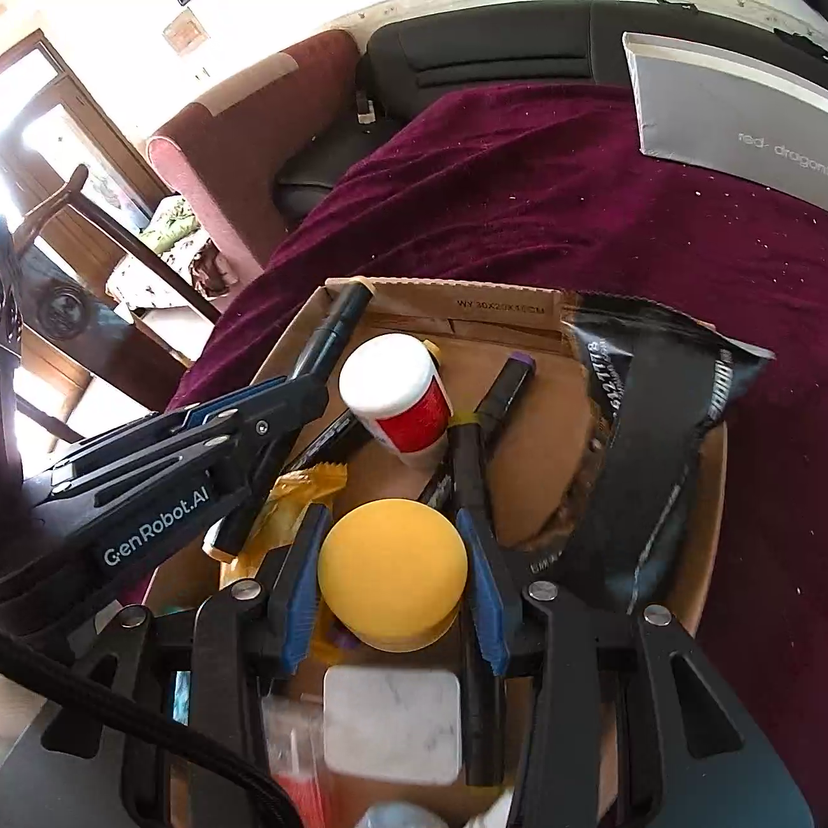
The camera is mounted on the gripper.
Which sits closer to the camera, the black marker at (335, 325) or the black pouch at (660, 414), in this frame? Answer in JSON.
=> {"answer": "black pouch"}
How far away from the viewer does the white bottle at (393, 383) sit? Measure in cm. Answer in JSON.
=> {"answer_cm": 12.7}
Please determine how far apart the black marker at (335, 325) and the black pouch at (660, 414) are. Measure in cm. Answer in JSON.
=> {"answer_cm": 13.5}
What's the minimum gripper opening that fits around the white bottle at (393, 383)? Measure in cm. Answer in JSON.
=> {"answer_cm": 3.2}
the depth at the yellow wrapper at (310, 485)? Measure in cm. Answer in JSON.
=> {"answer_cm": 15.2}
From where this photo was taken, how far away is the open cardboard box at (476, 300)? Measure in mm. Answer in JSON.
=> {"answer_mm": 164}
